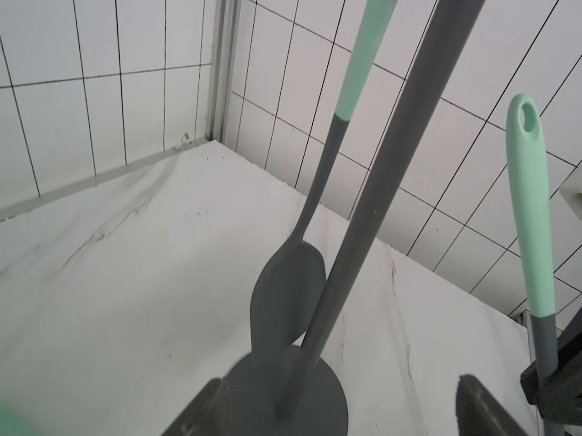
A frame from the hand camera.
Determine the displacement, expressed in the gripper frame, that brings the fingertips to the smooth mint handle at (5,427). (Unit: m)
0.263 m left, then 0.169 m down, then 0.089 m forward
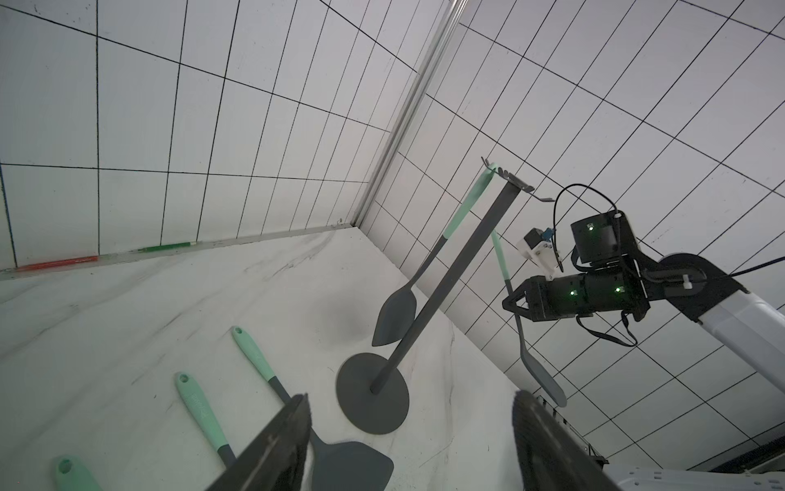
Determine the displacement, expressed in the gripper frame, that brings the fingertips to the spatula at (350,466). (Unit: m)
0.077 m left, then 0.334 m down, then 0.147 m forward
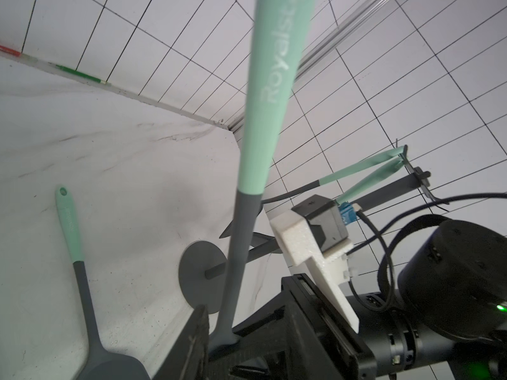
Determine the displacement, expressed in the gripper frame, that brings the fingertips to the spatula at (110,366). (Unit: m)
0.170 m left, then 0.219 m down, then 0.084 m forward
